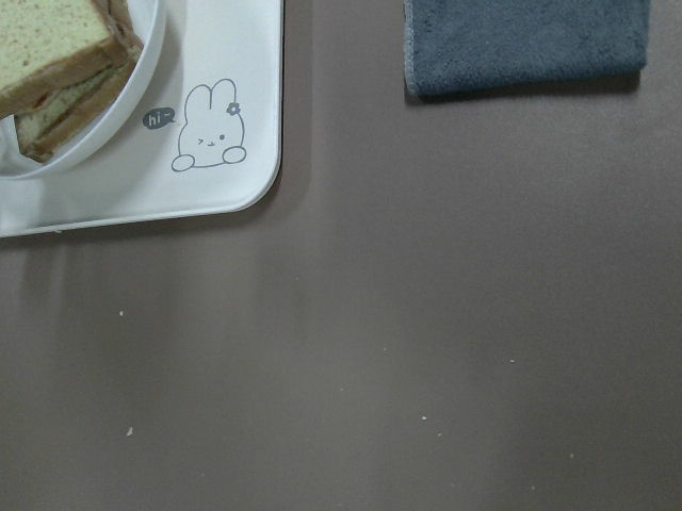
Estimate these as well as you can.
distance camera the spot at pixel [88, 299]
Report lengths in cm. Answer in a sentence. The spot at pixel [88, 299] sits about 35.9 centimeters away.
Depth check: which is nearer the camera, the spot at pixel [335, 491] or the spot at pixel [19, 410]? Answer in a sentence. The spot at pixel [335, 491] is closer.
quick check: the spot at pixel [5, 423] or the spot at pixel [528, 261] closer to cam? Answer in a sentence. It's the spot at pixel [528, 261].
Of the two, the spot at pixel [603, 360] and the spot at pixel [70, 228], which one is farther back? Answer in a sentence. The spot at pixel [70, 228] is the more distant one.
